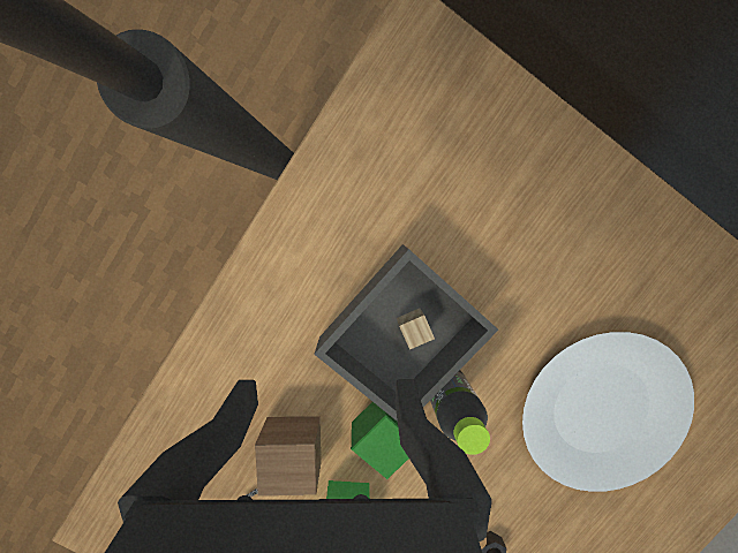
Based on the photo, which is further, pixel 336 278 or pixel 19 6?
pixel 336 278

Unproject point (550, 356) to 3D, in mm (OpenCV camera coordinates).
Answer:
(218, 96, 440)

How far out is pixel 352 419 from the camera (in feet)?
1.47

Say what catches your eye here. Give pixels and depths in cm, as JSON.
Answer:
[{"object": "bin", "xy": [383, 342], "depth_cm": 42.8}, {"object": "plate", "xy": [608, 411], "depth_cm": 45.1}, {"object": "block", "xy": [377, 440], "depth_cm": 39.3}, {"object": "nut", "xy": [494, 543], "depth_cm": 46.5}, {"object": "bottle", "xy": [461, 415], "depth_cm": 34.8}, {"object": "cube", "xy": [415, 328], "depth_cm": 39.5}]

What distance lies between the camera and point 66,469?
1416mm

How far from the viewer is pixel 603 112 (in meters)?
0.54

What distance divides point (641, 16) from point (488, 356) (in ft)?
1.26

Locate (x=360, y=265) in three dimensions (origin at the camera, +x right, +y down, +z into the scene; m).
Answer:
(-0.010, -0.012, 0.414)

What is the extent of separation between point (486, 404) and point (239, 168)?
43.69 inches

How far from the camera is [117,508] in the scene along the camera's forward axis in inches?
18.11

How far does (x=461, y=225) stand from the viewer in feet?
1.34

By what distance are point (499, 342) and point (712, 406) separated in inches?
11.26

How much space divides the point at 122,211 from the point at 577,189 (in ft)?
4.49

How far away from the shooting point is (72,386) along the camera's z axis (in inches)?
53.45

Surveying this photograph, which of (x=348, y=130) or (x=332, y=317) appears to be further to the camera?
(x=332, y=317)

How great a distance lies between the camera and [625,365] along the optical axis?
1.443 feet

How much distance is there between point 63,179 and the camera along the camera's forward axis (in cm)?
122.9

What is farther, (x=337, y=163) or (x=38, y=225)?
(x=38, y=225)
